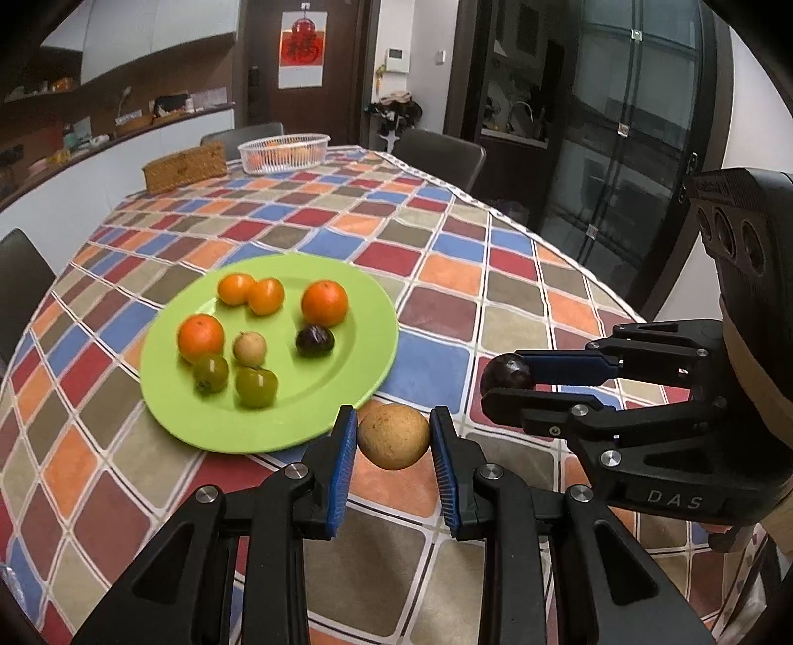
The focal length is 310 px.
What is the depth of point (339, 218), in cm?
43.2
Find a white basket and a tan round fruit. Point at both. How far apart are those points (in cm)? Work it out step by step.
White basket: pixel (284, 153), depth ≈ 61.3 cm
Tan round fruit: pixel (394, 435), depth ≈ 10.9 cm
Gap across the image ≈ 55.2 cm
Depth gap = 61.3 - 10.9 = 50.4 cm
Straight-line distance = √(gap across the image² + depth gap²) = √(55.2² + 50.4²) = 74.7 cm
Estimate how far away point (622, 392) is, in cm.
22.6
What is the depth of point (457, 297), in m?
0.305
